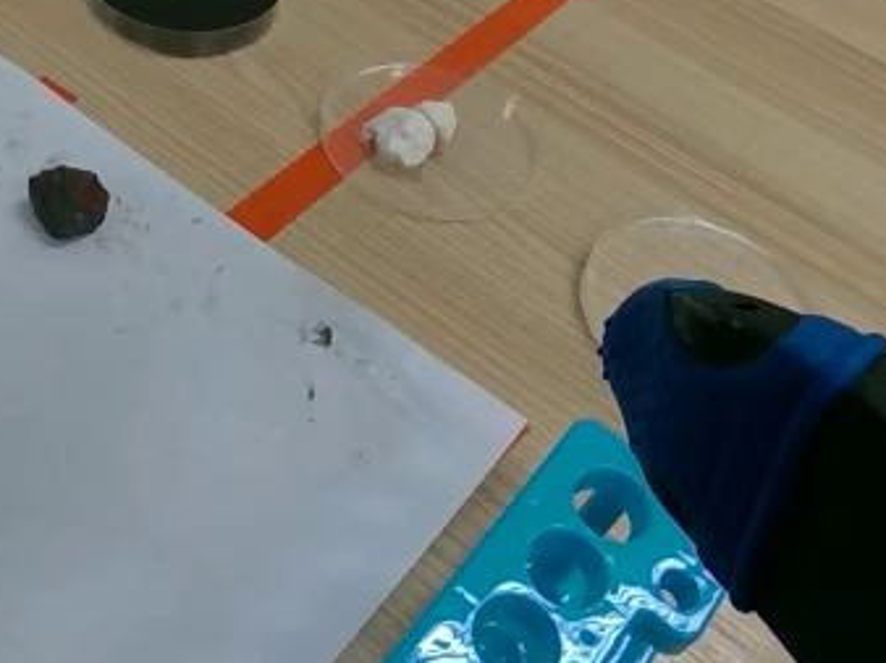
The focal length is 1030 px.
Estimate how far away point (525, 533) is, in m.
0.297
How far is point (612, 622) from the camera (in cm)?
28.2
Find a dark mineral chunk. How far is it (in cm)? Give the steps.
Pixel: (69, 197)
Edge pixels: (54, 169), (87, 234)
Size in pixels = √((87 - 54)² + (234 - 169)²) = 73 px
Actual size ≈ 2.6 cm
Distance from the camera = focal length · actual size / size in pixels = 1030 · 2.6 / 73 = 36.7 cm
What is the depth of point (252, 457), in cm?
31.9
